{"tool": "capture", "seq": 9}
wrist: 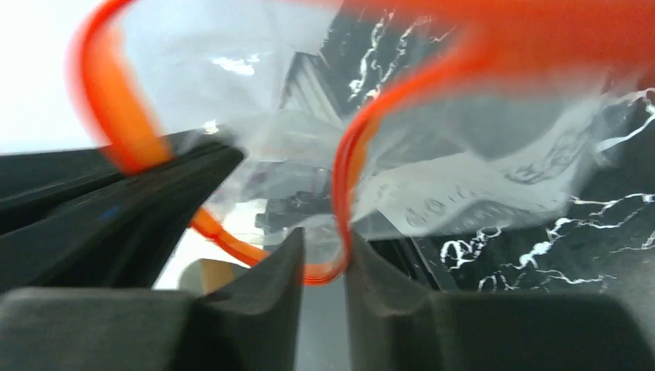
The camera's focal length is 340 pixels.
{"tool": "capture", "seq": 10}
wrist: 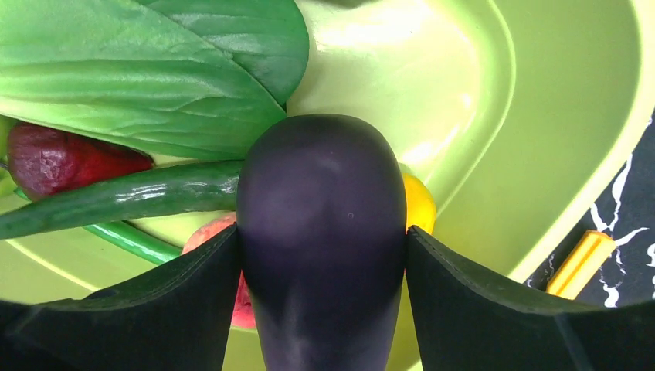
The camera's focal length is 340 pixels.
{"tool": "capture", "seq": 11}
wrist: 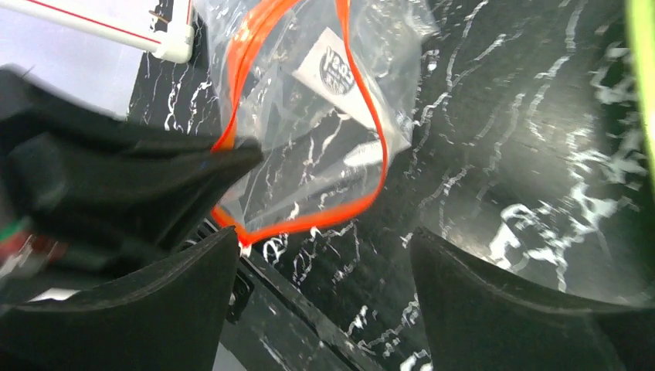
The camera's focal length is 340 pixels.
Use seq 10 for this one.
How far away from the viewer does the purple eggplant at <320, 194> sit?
4.3 inches
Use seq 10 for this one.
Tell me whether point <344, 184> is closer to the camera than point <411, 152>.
yep
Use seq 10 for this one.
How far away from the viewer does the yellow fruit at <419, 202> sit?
7.0 inches
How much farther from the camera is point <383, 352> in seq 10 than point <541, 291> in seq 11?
2.4 inches
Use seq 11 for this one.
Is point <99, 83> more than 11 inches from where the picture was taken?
yep
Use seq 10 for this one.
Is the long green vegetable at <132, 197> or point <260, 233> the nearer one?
point <260, 233>
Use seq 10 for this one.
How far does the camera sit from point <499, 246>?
6.3 inches
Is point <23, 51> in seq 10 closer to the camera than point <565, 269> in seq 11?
yep
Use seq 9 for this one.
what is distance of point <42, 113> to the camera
19.4 inches
